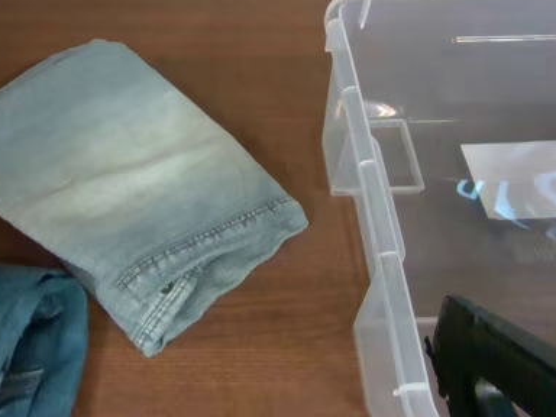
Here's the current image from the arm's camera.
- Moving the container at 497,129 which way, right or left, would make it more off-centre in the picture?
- right
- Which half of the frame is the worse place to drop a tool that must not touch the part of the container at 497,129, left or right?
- right
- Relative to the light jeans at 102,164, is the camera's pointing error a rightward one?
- yes
